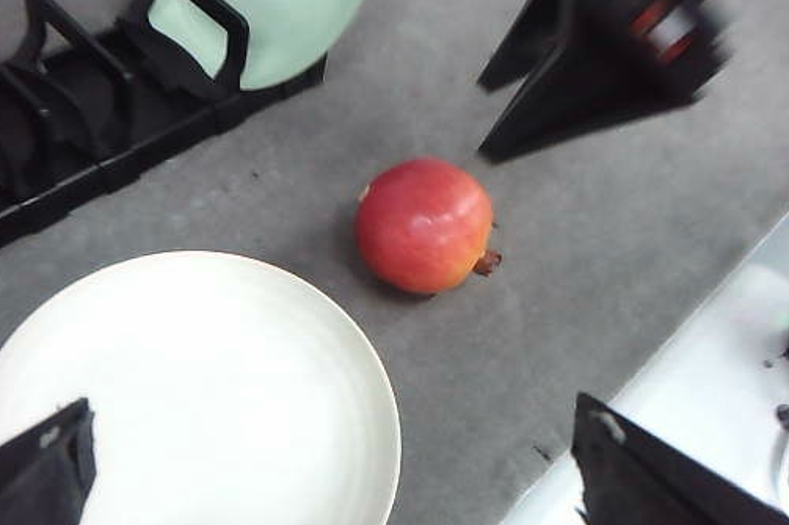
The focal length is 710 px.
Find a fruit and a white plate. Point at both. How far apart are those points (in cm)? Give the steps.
Fruit: pixel (425, 215), depth ≈ 40.6 cm
White plate: pixel (237, 389), depth ≈ 38.4 cm
Difference in the image plane ≈ 14.1 cm
Depth difference = 40.6 - 38.4 = 2.2 cm
Distance = √(difference in the image plane² + depth difference²) = √(14.1² + 2.2²) = 14.3 cm
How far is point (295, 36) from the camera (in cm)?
48.4
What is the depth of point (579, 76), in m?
0.288
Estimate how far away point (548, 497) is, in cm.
38.4
